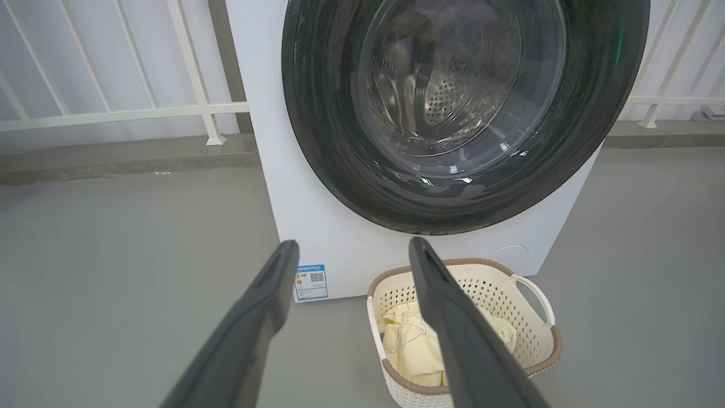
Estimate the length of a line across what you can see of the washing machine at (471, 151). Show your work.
True size ≈ 50.6 cm
Opposite edges: (259, 151), (598, 151)
Apparent size = 598 - 259 = 339 px
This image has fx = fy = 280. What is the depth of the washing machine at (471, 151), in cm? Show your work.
Depth = focal length * true size / apparent size = 280 * 50.6 / 339 = 41.8 cm
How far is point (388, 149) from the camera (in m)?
0.43
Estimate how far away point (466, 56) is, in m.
0.40
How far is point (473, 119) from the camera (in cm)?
45.7
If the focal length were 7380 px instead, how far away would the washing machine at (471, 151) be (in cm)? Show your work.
Depth = focal length * true size / apparent size = 7380 * 50.6 / 339 = 1101.6 cm
